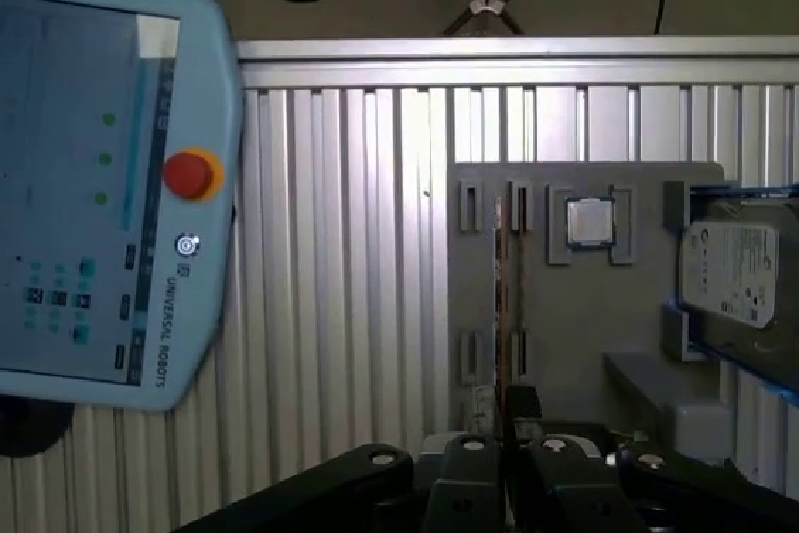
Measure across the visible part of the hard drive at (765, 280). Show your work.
Real size ≈ 10.5 cm
Endpoints: (755, 371), (776, 189)
Size in the image = √((776 − 755)² + (371 − 189)²) = 183 px
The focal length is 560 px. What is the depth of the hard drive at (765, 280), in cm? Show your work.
Distance = focal length × real size ÷ size in the image = 560 × 10.5 ÷ 183 = 32.1 cm
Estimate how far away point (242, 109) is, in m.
0.394
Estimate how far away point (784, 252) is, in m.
0.292
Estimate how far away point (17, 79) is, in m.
0.381
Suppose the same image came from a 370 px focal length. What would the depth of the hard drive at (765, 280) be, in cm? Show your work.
Distance = focal length × real size ÷ size in the image = 370 × 10.5 ÷ 183 = 21.2 cm
